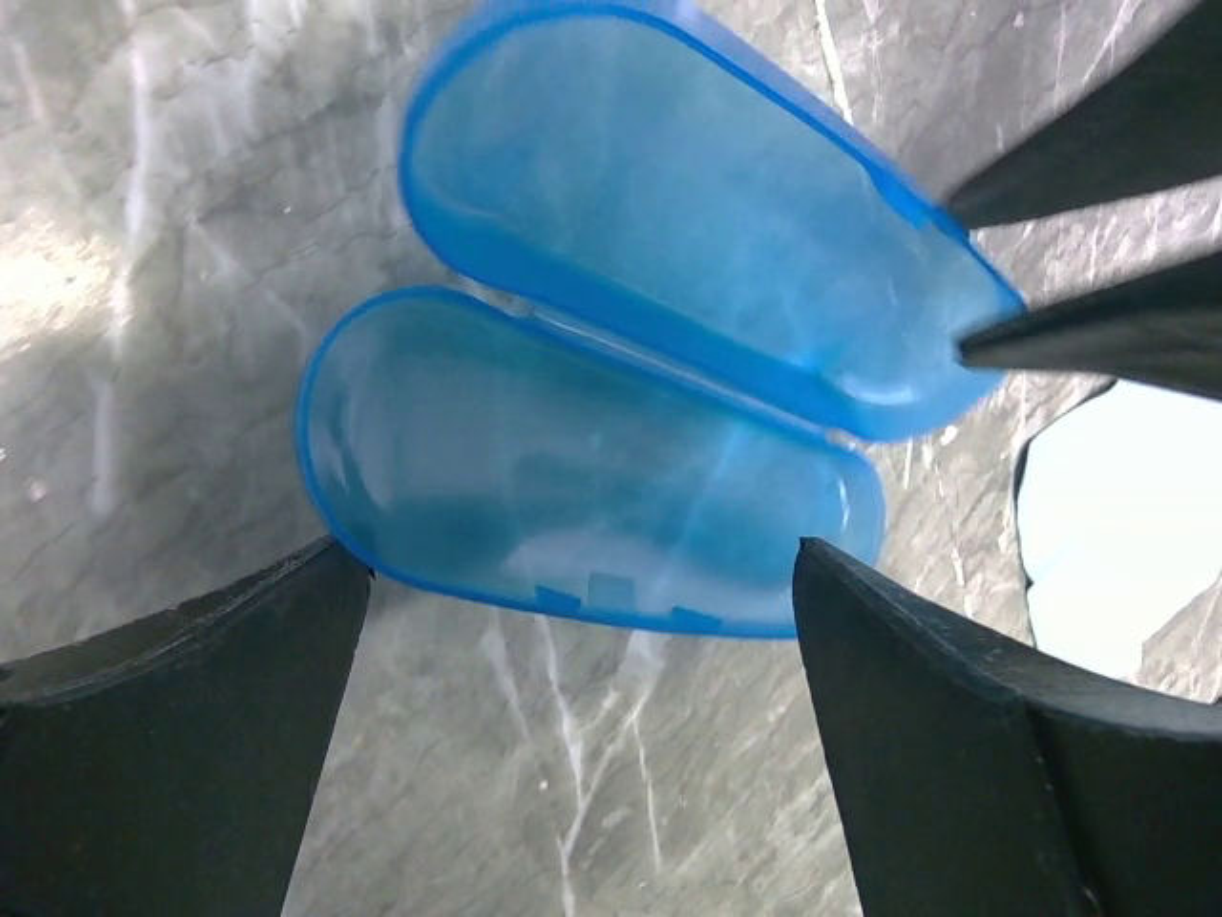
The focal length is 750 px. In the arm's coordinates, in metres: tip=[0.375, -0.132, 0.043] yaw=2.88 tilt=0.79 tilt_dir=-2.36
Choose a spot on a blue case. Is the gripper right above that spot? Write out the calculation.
Blue case: at (608, 457)
Where the gripper would land: (523, 510)
Offset right in the picture ≈ 0.022 m
Offset up in the picture ≈ 0.011 m
Picture right, in the arm's axes = (cos(yaw), sin(yaw)) = (cos(2.88), sin(2.88)) = (-0.966, 0.259)
Picture up, in the arm's axes = (-sin(yaw), cos(yaw)) = (-0.259, -0.966)
Move = offset right × picture right + offset up × picture up = 0.022 × (-0.966, 0.259) + 0.011 × (-0.259, -0.966) = (-0.024, -0.005) m
Target = tip + move = (0.375, -0.132) + (-0.024, -0.005) = (0.351, -0.137) m
Distance to move = √((-0.024)² + (-0.005)²) = 0.025 m
Lined up (within 0.02 m)? 0.025 ≥ 0.02, so no
